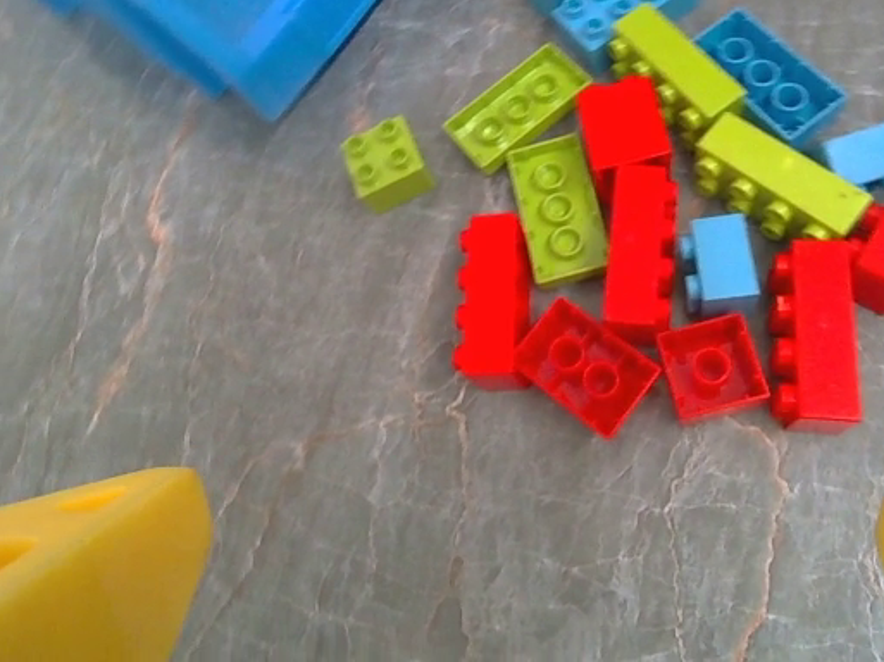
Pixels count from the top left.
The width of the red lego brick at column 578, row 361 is 3 centimetres.
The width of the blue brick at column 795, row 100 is 3 centimetres.
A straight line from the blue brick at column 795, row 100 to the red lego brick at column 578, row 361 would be 14 centimetres long.
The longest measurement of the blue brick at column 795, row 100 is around 7 centimetres.
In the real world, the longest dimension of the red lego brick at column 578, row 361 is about 5 centimetres.
